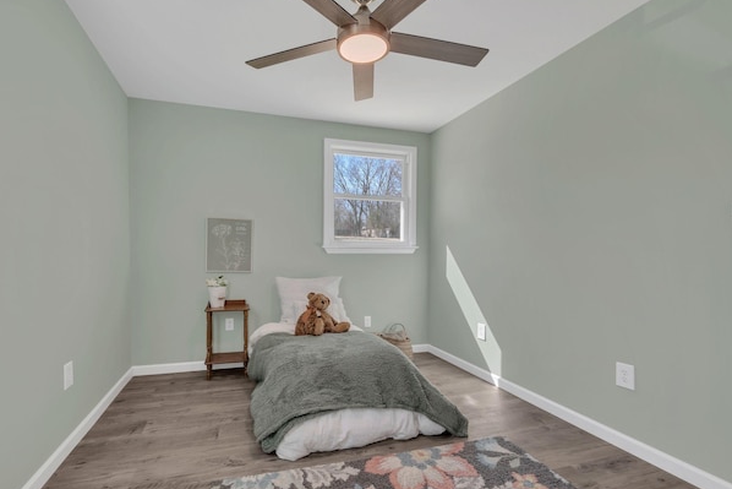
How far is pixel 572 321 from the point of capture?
270 cm

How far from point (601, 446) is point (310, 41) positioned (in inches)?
123

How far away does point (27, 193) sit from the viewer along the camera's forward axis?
5.89 ft

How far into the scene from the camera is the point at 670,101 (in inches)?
83.1

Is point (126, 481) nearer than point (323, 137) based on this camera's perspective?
Yes

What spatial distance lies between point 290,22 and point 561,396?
3.04 meters

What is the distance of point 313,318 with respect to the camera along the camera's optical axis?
3.27m

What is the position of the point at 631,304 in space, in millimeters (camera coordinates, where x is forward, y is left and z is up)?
(2316, -1546, -351)

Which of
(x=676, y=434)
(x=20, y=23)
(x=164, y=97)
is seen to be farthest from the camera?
(x=164, y=97)

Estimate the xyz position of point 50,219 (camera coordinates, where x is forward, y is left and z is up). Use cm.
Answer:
(202, 163, 13)

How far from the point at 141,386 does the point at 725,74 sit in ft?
14.4

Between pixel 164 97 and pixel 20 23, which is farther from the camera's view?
pixel 164 97

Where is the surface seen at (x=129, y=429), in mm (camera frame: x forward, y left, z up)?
(2526, 1529, -1192)

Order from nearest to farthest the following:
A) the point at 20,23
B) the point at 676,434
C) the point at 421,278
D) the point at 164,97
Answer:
1. the point at 20,23
2. the point at 676,434
3. the point at 164,97
4. the point at 421,278

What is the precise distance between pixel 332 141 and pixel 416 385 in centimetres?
271

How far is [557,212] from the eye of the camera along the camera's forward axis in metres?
2.84

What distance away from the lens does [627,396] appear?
7.62 feet

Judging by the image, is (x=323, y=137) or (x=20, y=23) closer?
(x=20, y=23)

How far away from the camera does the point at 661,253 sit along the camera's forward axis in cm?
215

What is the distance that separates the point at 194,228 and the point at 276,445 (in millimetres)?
2321

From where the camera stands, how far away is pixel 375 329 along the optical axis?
14.3 feet

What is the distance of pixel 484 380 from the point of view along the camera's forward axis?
356cm

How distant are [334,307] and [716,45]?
311cm
